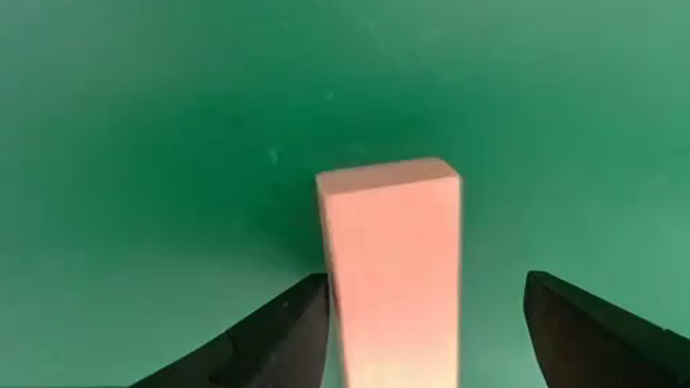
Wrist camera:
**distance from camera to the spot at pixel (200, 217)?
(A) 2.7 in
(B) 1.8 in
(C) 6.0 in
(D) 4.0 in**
(D)

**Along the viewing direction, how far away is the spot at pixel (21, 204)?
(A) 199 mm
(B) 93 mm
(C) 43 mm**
(B)

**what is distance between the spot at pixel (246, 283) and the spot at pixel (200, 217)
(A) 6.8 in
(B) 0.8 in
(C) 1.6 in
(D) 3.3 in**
(B)

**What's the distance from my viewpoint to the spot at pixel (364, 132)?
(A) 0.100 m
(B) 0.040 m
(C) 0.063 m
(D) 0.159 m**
(A)

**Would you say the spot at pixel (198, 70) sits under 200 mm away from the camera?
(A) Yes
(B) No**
(A)

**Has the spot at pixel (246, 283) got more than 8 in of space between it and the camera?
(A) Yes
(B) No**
(B)

